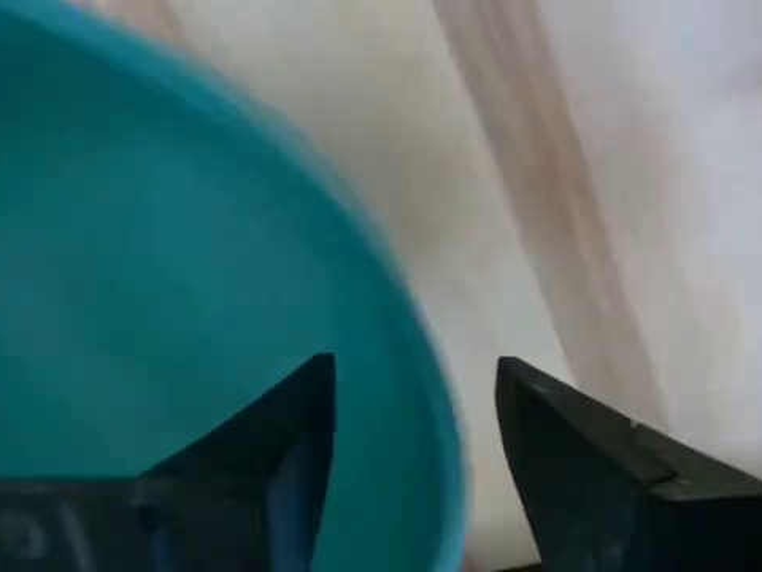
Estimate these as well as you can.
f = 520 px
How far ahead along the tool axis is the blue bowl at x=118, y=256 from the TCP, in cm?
5.2cm
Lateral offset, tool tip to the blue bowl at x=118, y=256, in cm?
8.7cm to the left
